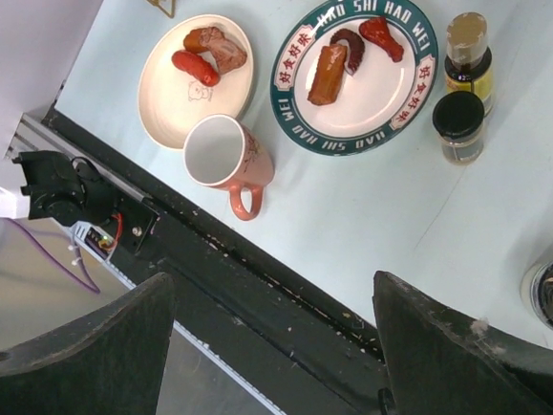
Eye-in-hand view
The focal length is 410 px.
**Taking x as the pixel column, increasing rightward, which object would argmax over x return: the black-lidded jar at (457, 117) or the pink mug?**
the black-lidded jar

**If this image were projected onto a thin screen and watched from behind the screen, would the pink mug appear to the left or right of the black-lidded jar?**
right

